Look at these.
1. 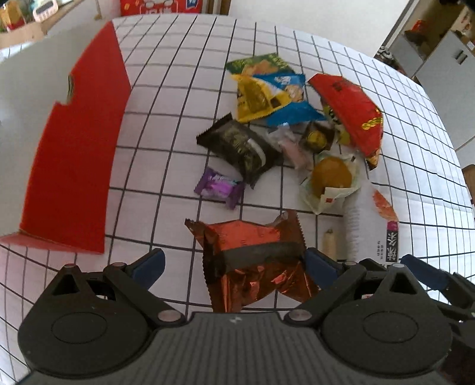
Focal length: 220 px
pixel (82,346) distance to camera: 3.8 cm.
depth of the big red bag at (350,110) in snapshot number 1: 18.2 cm.
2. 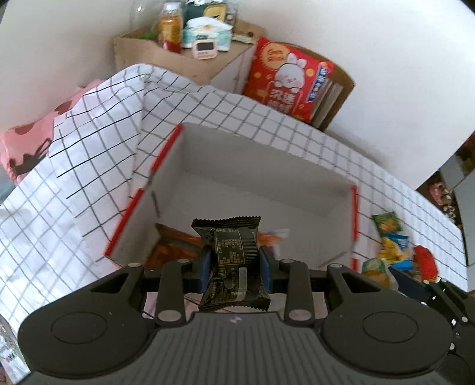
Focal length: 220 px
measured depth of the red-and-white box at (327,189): 32.3 cm.
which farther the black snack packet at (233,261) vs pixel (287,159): Pixel (287,159).
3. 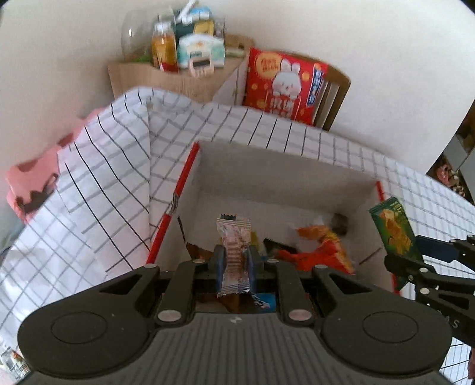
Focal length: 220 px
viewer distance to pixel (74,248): 27.8 cm.
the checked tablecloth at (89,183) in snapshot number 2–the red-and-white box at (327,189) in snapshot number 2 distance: 39.3 cm.
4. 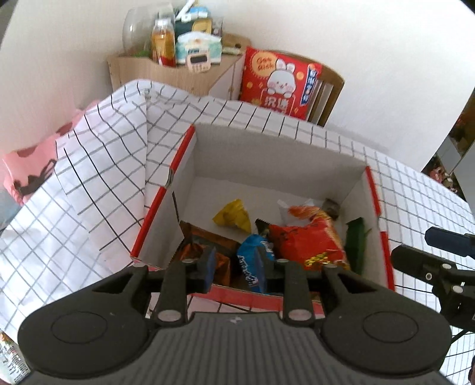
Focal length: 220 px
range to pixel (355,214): 30.8 cm.
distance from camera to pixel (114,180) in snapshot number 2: 33.8 cm.
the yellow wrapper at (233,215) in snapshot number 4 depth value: 29.5 cm.
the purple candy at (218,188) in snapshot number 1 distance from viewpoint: 20.0 cm.
